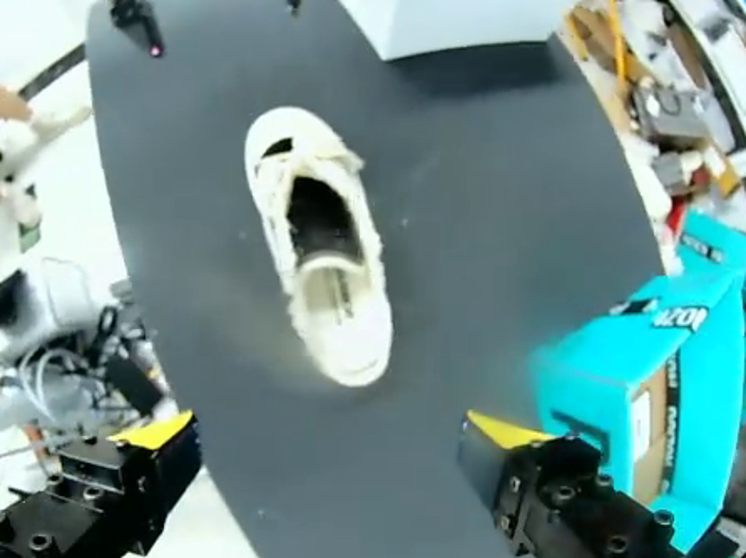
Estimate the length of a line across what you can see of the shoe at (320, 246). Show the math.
Actual span ~ 8.3 cm
Endpoints: (272, 258), (377, 233)
Span in pixels = sqrt((377 - 272)**2 + (258 - 233)**2) = 108 px
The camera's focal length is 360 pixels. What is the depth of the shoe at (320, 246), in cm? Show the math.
Distance = focal length * actual span / span in pixels = 360 * 8.3 / 108 = 27.7 cm
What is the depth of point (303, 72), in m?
0.346
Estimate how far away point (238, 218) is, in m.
0.340
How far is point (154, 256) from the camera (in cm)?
33.6
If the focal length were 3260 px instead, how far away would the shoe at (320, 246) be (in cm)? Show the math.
Distance = focal length * actual span / span in pixels = 3260 * 8.3 / 108 = 250.5 cm
